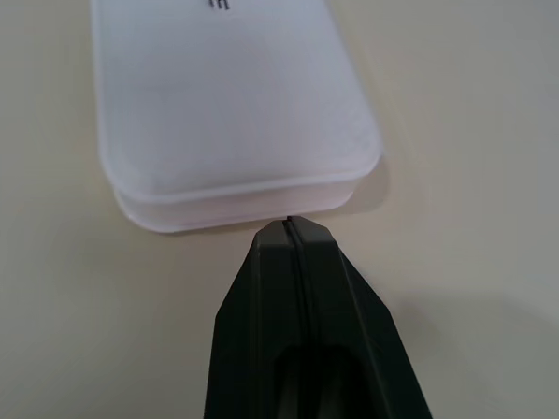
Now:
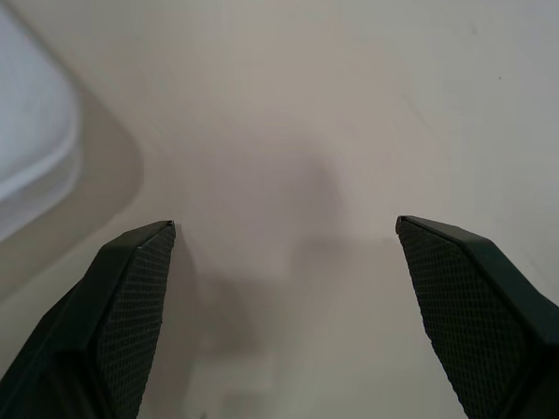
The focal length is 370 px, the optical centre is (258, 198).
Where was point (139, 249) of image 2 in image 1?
on the gripper
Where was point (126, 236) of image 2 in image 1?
on the gripper
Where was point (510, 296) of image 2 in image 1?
on the gripper
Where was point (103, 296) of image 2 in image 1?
on the gripper
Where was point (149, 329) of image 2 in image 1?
on the gripper
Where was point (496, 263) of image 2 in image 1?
on the gripper
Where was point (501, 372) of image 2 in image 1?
on the gripper
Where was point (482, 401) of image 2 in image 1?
on the gripper
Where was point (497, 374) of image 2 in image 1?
on the gripper
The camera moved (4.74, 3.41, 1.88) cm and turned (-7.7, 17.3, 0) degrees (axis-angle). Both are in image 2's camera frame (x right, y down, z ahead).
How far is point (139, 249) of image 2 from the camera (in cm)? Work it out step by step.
Match in image 1: it moves with the camera, so can't triangulate
Estimated depth ~ 7.5 cm
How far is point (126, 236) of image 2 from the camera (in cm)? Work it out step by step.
Match in image 1: it moves with the camera, so can't triangulate
Estimated depth ~ 8.2 cm
